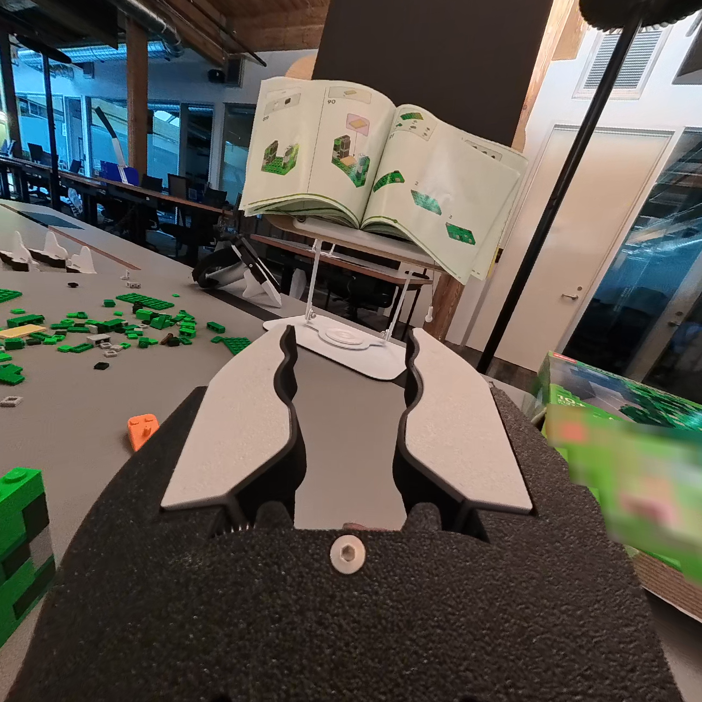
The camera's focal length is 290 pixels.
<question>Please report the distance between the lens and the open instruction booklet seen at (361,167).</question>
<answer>about 36.6cm</answer>
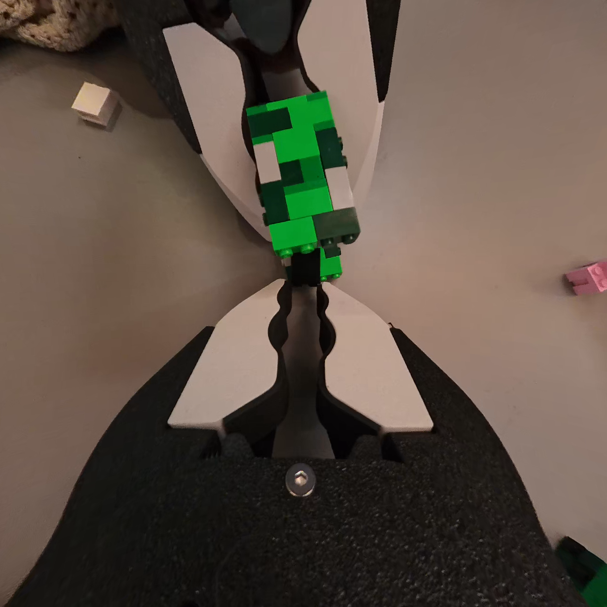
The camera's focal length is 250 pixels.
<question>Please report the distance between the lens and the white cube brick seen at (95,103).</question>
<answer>about 15.5cm</answer>
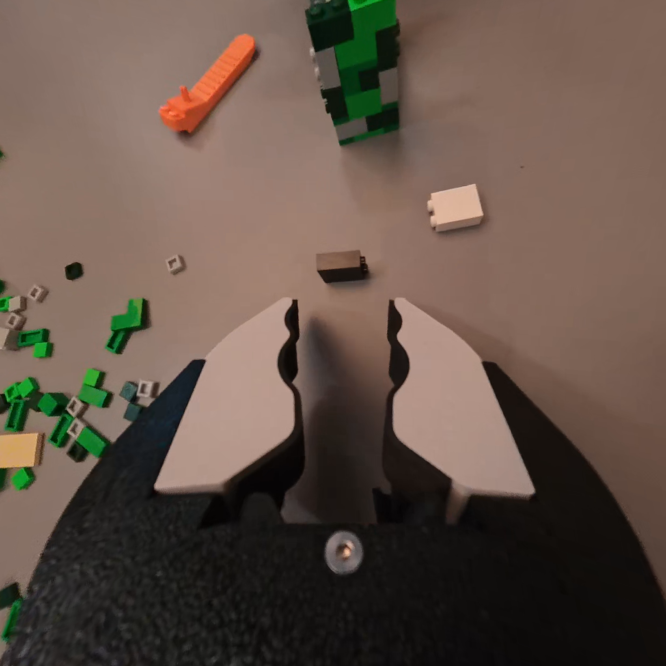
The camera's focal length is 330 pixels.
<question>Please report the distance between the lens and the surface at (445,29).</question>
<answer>about 17.0cm</answer>
